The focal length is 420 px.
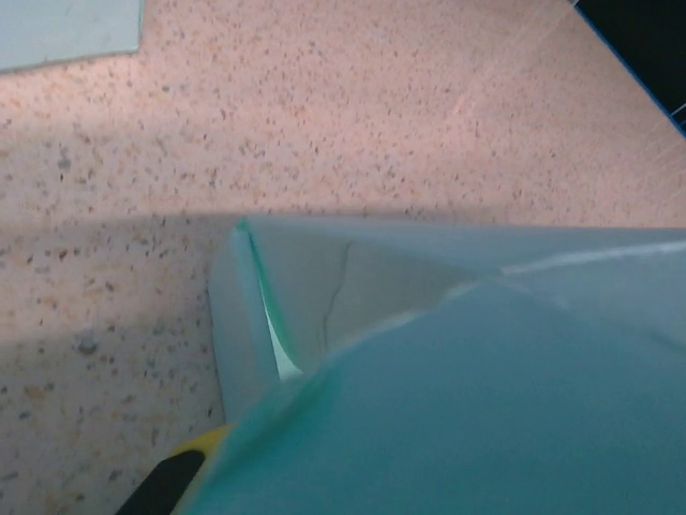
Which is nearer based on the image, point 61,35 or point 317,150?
point 61,35

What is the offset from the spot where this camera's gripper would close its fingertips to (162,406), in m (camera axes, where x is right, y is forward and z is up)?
(-0.058, 0.038, -0.013)

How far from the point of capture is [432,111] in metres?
0.287

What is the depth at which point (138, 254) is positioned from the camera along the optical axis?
0.151 meters

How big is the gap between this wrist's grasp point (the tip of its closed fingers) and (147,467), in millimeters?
71

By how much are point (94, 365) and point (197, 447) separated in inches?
3.28

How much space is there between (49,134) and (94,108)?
0.023 m

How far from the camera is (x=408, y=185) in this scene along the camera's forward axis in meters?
0.236

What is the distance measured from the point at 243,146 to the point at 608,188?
307mm

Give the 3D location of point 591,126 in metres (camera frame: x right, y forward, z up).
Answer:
(0.239, 0.398, 0.126)

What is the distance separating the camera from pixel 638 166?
15.71 inches

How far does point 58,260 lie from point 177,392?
0.197ft

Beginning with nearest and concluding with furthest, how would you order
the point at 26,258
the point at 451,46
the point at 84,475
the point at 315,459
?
the point at 315,459, the point at 84,475, the point at 26,258, the point at 451,46

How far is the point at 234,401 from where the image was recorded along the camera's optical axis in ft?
0.441

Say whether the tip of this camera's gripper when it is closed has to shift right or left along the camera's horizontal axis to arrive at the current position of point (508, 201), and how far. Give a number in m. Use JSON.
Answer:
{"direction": "right", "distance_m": 0.107}

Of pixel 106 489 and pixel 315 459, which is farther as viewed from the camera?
pixel 106 489

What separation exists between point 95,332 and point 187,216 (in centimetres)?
5.6

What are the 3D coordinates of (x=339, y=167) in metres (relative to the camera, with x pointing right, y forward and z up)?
(-0.002, 0.219, 0.047)

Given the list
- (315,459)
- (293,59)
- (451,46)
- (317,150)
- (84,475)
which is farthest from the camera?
(451,46)

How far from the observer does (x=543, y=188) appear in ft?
0.985

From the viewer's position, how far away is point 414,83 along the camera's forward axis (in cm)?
29.5

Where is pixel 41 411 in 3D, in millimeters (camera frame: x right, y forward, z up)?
(-86, 117, -44)

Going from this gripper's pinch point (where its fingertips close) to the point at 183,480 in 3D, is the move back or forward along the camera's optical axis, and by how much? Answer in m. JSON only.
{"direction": "back", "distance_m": 0.036}

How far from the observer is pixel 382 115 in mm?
259

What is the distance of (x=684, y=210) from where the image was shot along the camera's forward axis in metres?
0.392

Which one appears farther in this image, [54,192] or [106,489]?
[54,192]

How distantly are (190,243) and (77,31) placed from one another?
10.1 centimetres
